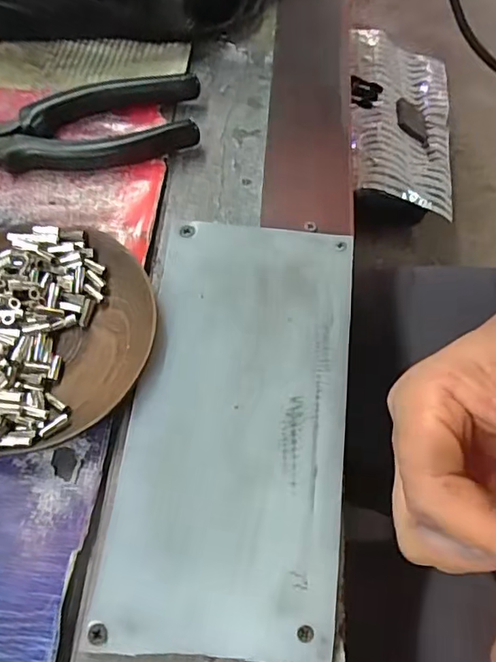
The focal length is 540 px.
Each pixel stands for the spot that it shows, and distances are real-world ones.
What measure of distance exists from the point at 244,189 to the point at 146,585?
21.0 centimetres

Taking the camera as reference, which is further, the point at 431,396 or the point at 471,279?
the point at 471,279

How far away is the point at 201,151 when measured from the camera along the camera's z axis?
0.322 m

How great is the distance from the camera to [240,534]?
21.3cm

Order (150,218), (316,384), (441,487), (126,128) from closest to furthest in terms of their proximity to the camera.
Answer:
(441,487) < (316,384) < (150,218) < (126,128)

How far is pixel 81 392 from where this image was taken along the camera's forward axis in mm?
241

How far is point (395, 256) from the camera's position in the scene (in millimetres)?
1074

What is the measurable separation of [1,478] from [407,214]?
97.7cm

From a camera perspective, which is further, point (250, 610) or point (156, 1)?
point (156, 1)

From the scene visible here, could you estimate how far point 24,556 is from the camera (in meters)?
0.213

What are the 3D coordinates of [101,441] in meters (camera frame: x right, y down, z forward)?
(-0.065, 0.049, 0.234)

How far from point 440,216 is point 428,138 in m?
0.175

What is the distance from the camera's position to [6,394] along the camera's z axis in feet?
0.738

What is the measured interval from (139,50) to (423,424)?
302mm

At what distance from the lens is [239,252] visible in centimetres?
27.9

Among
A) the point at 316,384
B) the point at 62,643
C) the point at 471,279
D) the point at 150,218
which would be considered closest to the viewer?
the point at 62,643

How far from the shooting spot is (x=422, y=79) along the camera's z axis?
1193 millimetres

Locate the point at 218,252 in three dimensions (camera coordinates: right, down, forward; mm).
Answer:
(-15, -40, 280)

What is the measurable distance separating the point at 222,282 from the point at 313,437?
9.0 cm

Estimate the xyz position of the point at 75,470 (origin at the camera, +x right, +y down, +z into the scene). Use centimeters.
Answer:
(-7.5, 6.1, 22.9)

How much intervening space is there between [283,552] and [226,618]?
33mm

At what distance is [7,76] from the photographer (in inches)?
13.68
